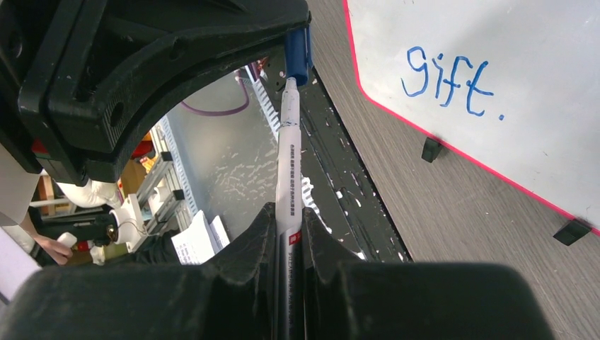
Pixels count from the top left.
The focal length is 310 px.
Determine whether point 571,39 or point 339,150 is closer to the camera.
point 571,39
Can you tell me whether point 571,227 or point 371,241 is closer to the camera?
point 571,227
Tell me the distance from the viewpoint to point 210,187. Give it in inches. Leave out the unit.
28.2
